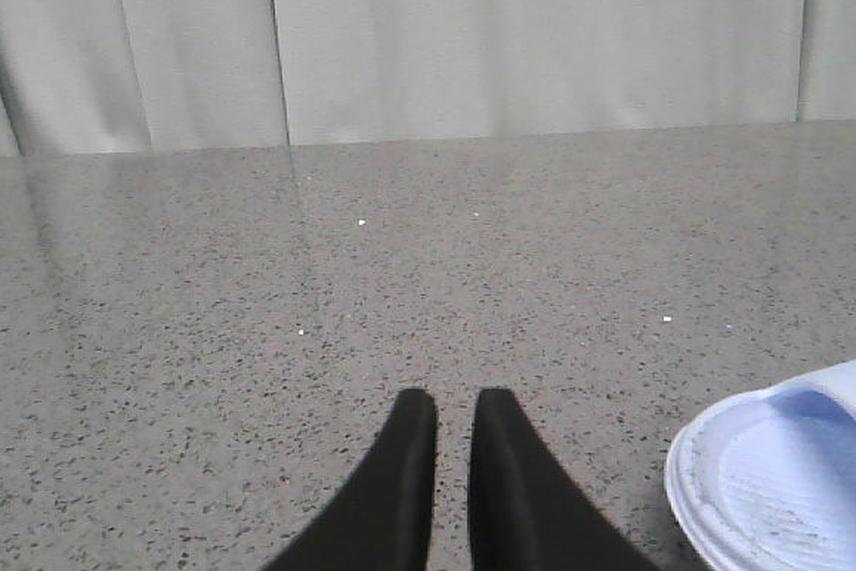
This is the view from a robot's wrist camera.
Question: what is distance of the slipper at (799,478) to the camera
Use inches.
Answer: Roughly 8.0 inches

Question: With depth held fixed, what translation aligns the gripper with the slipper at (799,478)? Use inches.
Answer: Right 3.8 inches, then down 2.5 inches

